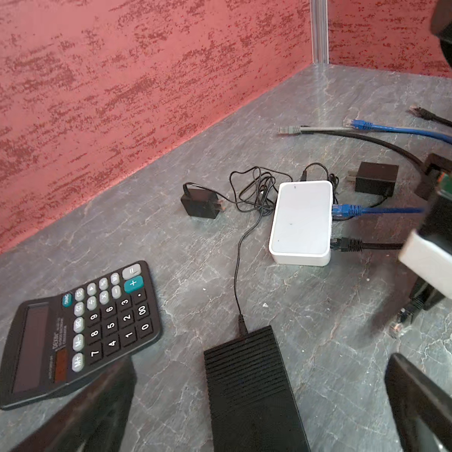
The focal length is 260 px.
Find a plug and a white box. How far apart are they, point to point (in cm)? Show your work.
Plug: at (200, 201), depth ≈ 37.2 cm
White box: at (301, 232), depth ≈ 29.9 cm
Difference across the image ≈ 14.0 cm
Depth difference = 37.2 - 29.9 = 7.3 cm
Distance = √(difference across the image² + depth difference²) = √(14.0² + 7.3²) = 15.8 cm
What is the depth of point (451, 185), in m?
0.108
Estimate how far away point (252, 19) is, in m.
0.594
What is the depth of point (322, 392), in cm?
21.6
